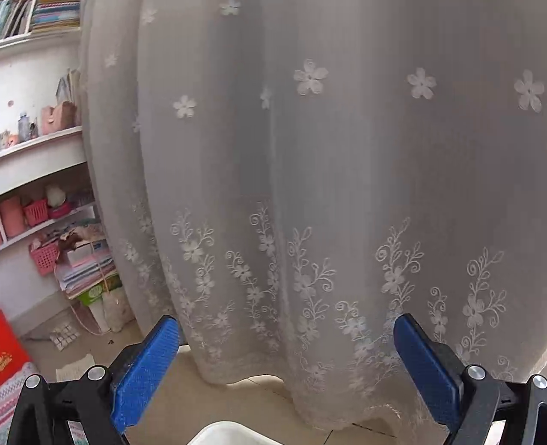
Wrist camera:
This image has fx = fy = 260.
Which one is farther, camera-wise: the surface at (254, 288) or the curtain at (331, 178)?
The surface at (254, 288)
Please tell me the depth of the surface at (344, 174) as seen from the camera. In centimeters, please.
27 cm
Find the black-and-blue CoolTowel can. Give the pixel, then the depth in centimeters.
This image doesn't seem to have a black-and-blue CoolTowel can in it.
